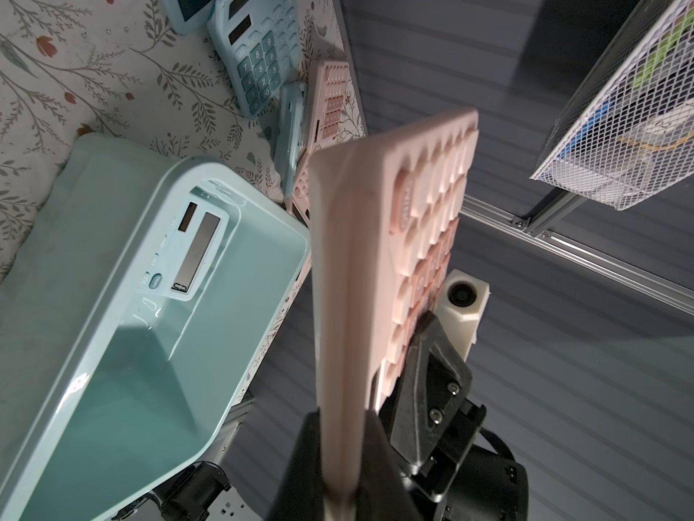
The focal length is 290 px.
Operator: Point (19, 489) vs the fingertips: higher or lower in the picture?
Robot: Point (19, 489) is lower in the picture.
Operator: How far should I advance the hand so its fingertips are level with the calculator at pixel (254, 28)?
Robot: 12.1 inches ahead.
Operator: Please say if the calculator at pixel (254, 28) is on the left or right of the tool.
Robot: Left, that's it.
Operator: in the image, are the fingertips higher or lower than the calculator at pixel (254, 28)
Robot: In the image, the fingertips appear lower than the calculator at pixel (254, 28).
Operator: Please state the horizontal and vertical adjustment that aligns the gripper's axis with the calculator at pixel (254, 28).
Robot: Go 3.3 inches left and 6.0 inches up.
